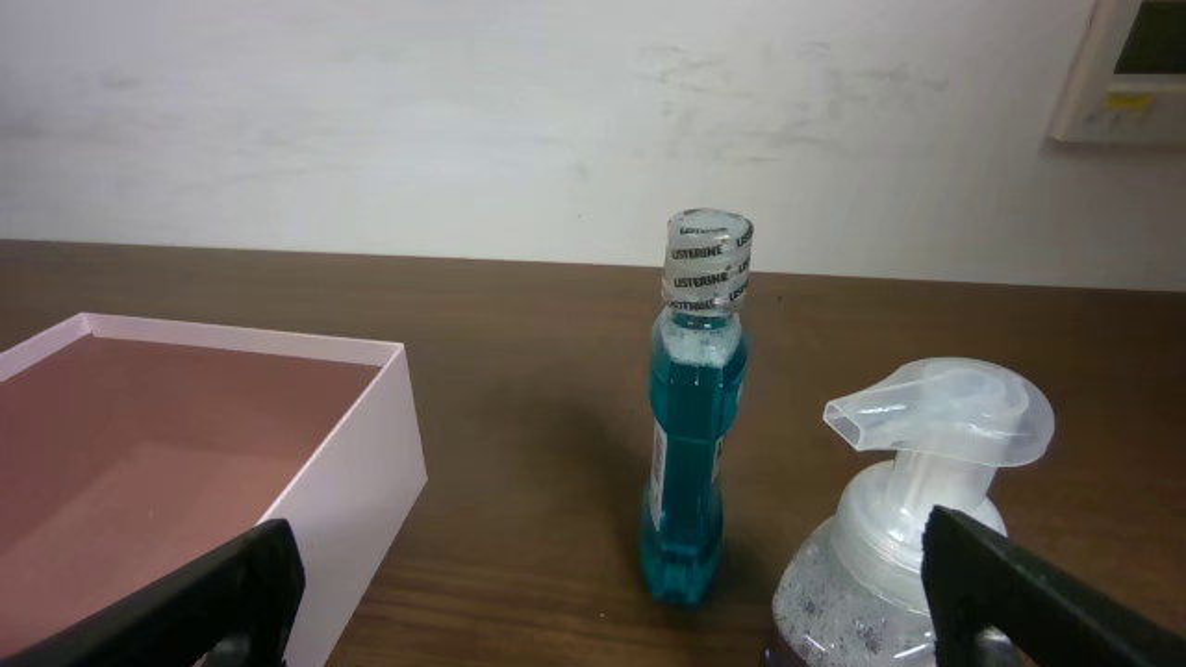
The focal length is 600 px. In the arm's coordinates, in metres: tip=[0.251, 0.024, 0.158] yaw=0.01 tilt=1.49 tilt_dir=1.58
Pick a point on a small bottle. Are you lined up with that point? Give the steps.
Small bottle: at (957, 414)
Going straight down, the gripper lands: below the picture
Error right in the picture ≈ 0.085 m
Error up in the picture ≈ 0.046 m
Picture right, in the arm's axes = (cos(yaw), sin(yaw)) = (cos(0.01), sin(0.01)) = (1.000, 0.010)
Picture up, in the arm's axes = (-sin(yaw), cos(yaw)) = (-0.010, 1.000)
Move = error right · picture right + error up · picture up = 0.085 · (1.000, 0.010) + 0.046 · (-0.010, 1.000) = (0.085, 0.047) m
Target = tip + move = (0.251, 0.024) + (0.085, 0.047) = (0.336, 0.071) m
Length of the move = √(0.085² + 0.047²) = 0.097 m
Lined up (within 0.02 m)? 0.097 ≥ 0.02, so no
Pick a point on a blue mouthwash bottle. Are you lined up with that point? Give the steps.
Blue mouthwash bottle: at (697, 336)
Going straight down, the gripper lands: below the picture
Error right in the picture ≈ 0.039 m
Error up in the picture ≈ 0.123 m
Picture right, in the arm's axes = (cos(yaw), sin(yaw)) = (cos(0.01), sin(0.01)) = (1.000, 0.010)
Picture up, in the arm's axes = (-sin(yaw), cos(yaw)) = (-0.010, 1.000)
Move = error right · picture right + error up · picture up = 0.039 · (1.000, 0.010) + 0.123 · (-0.010, 1.000) = (0.038, 0.123) m
Target = tip + move = (0.251, 0.024) + (0.038, 0.123) = (0.289, 0.147) m
Length of the move = √(0.038² + 0.123²) = 0.129 m
Lined up (within 0.02 m)? 0.129 ≥ 0.02, so no
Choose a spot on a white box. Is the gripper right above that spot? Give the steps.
White box: at (343, 501)
Going straight down, the gripper lands: below the picture
Error right in the picture ≈ -0.104 m
Error up in the picture ≈ 0.122 m
Picture right, in the arm's axes = (cos(yaw), sin(yaw)) = (cos(0.01), sin(0.01)) = (1.000, 0.010)
Picture up, in the arm's axes = (-sin(yaw), cos(yaw)) = (-0.010, 1.000)
Move = error right · picture right + error up · picture up = -0.104 · (1.000, 0.010) + 0.122 · (-0.010, 1.000) = (-0.105, 0.121) m
Target = tip + move = (0.251, 0.024) + (-0.105, 0.121) = (0.146, 0.145) m
Length of the move = √((-0.105)² + 0.121²) = 0.160 m
Lined up (within 0.02 m)? 0.160 ≥ 0.02, so no
